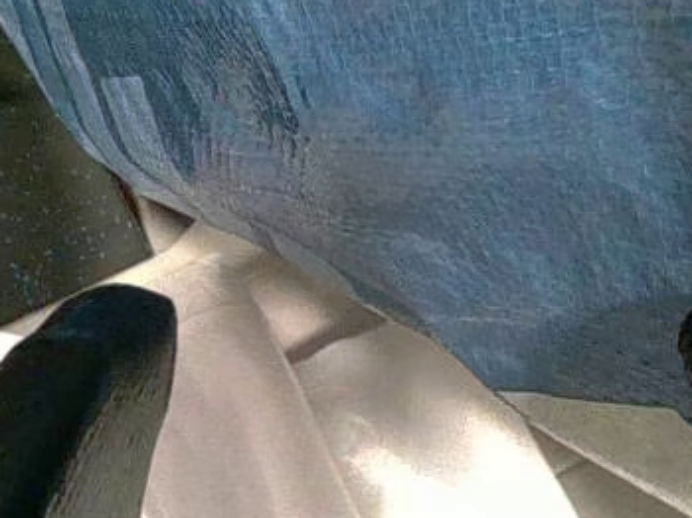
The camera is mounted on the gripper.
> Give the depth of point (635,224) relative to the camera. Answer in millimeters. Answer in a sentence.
In camera coordinates, point (635,224) has a depth of 109 millimeters.
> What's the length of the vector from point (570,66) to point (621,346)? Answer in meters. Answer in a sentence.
The Euclidean distance from point (570,66) to point (621,346) measures 0.052 meters.
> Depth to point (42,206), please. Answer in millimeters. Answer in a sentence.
Point (42,206) appears at a camera distance of 645 millimeters.
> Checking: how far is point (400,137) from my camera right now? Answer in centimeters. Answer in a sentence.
Looking through the camera, point (400,137) is about 12.9 centimeters away.
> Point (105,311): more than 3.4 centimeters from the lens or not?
Yes
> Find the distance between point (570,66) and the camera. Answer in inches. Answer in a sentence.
Point (570,66) lies at roughly 3.8 inches from the camera.
